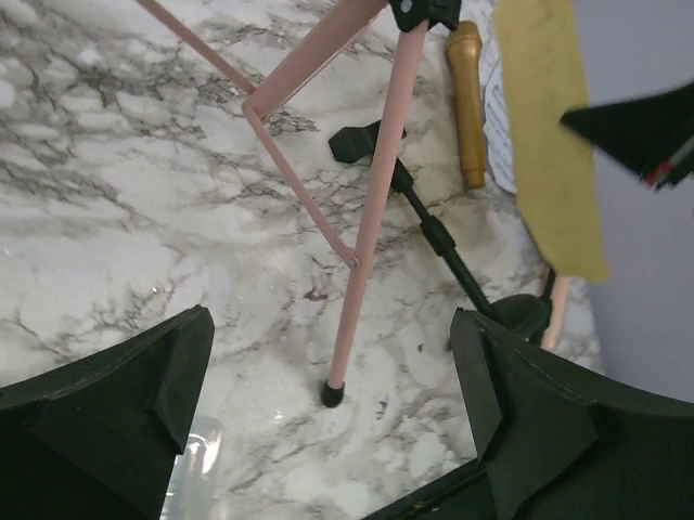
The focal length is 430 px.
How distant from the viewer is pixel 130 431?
95mm

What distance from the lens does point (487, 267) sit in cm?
57.8

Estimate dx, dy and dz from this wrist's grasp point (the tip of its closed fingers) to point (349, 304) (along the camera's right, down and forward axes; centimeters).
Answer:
(0.6, 1.0, 16.2)

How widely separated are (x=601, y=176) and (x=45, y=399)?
0.876 m

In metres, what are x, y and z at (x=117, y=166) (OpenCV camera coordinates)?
(-0.171, -0.073, 0.309)

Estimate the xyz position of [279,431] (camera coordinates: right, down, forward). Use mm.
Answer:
(-60, 139, 353)

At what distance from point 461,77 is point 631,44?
387 millimetres

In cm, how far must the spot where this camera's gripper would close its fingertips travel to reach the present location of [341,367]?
21.1

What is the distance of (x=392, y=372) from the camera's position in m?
0.440

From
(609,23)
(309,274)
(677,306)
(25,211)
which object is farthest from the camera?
(609,23)

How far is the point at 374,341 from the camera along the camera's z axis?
432 millimetres

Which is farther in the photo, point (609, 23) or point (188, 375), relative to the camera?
point (609, 23)

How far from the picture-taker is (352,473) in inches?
15.36

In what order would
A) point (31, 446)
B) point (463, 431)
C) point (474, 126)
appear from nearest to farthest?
point (31, 446), point (463, 431), point (474, 126)

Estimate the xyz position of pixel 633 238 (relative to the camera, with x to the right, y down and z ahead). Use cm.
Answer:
(48.8, -4.6, 72.5)

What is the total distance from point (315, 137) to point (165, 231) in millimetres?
182

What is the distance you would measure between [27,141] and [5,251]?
0.247 feet

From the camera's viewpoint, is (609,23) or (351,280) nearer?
(351,280)

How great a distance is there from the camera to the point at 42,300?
26.8 centimetres

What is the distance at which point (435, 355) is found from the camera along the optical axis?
0.484 metres

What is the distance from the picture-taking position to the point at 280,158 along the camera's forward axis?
0.307 metres

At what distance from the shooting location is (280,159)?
307 mm

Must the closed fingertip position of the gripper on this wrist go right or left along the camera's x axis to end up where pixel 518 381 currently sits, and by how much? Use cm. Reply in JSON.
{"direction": "right", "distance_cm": 4.5}

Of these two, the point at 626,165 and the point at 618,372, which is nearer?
the point at 626,165

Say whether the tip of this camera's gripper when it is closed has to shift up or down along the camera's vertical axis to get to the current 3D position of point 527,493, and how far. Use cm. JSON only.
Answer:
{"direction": "down", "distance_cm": 3.0}

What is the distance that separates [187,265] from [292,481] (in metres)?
0.198

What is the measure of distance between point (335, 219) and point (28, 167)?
0.249 meters
